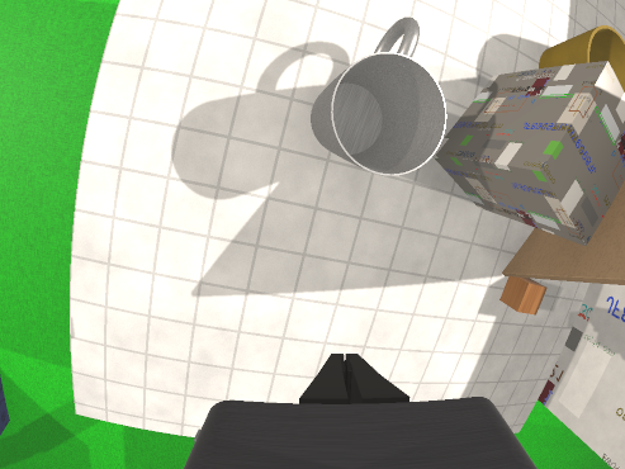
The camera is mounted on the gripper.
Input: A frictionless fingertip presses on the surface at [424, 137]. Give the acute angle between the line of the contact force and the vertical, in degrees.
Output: 86
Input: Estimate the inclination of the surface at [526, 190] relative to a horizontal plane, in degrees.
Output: 90
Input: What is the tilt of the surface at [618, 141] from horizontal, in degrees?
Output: 0
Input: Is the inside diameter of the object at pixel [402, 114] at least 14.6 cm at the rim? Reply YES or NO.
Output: NO
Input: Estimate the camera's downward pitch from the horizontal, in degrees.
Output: 71
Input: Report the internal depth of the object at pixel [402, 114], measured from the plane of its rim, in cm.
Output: 8.6
